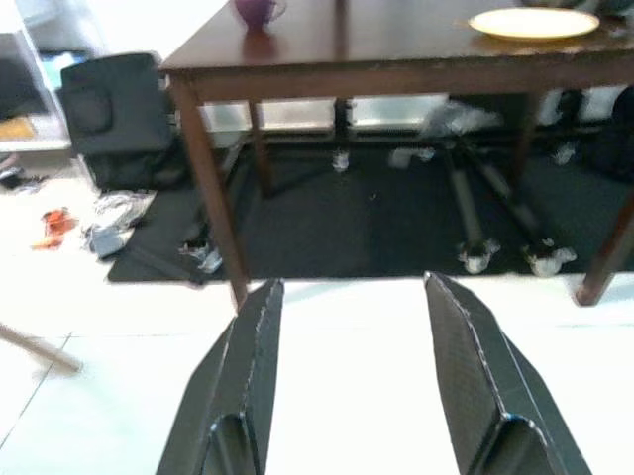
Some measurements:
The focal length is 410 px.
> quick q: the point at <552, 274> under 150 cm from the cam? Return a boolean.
True
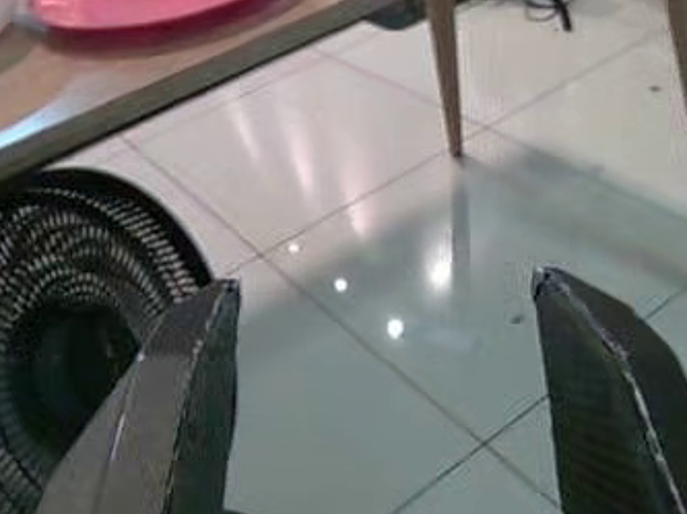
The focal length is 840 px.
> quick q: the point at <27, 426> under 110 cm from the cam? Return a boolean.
True
